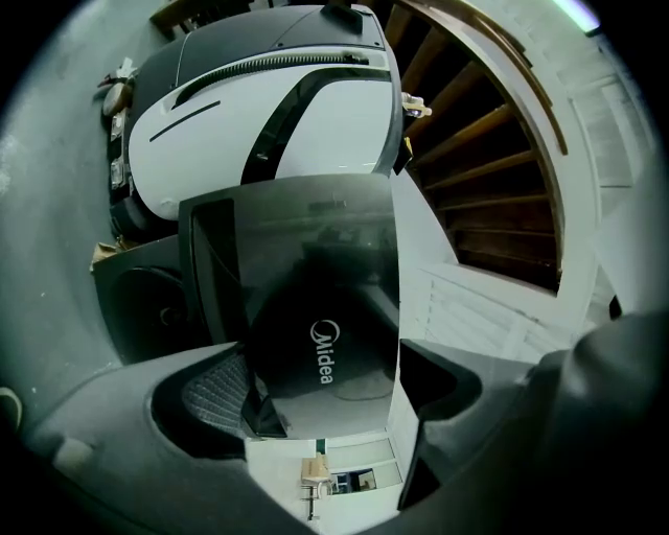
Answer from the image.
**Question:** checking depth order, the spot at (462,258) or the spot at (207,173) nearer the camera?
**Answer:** That would be the spot at (207,173).

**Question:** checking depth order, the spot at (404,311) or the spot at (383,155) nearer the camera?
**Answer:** That would be the spot at (383,155).

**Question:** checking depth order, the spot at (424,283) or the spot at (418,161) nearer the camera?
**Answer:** That would be the spot at (418,161).

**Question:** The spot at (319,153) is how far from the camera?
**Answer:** I'd say 1.2 ft.

